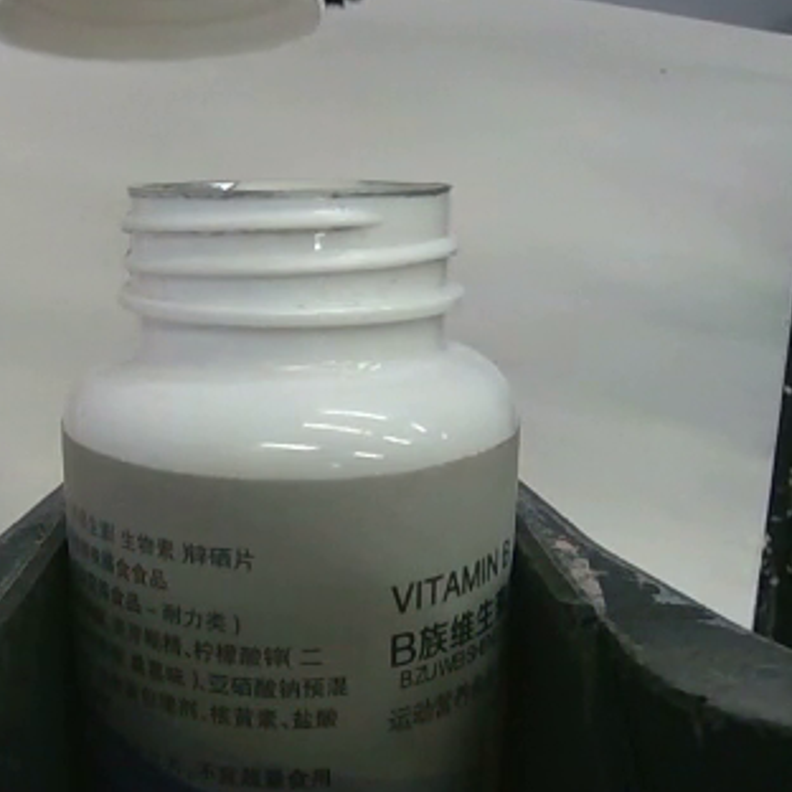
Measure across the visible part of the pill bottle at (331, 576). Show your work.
Physical size ≈ 4.3 cm
Opposite edges: (74, 576), (506, 576)
Size in the image = 506 - 74 = 432 px
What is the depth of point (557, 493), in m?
0.333
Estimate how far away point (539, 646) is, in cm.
10.0
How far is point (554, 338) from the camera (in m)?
0.382
